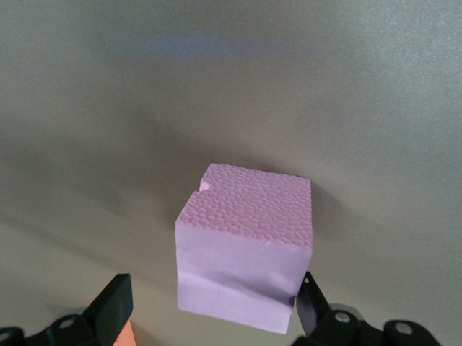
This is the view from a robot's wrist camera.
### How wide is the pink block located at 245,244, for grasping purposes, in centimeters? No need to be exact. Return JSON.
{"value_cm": 6}

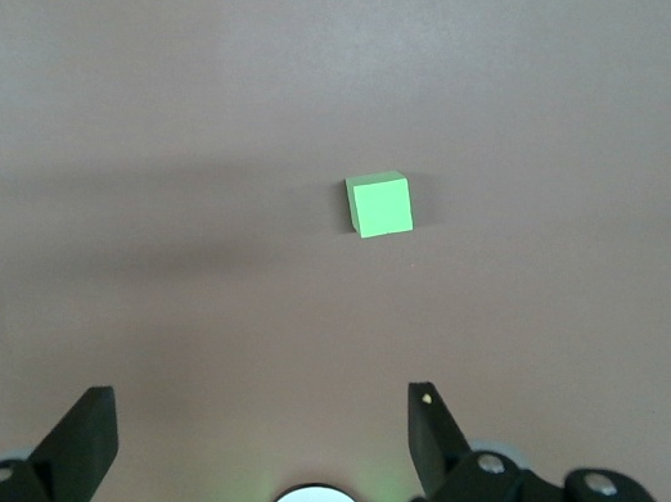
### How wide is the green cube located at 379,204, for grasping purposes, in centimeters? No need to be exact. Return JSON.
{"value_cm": 7}

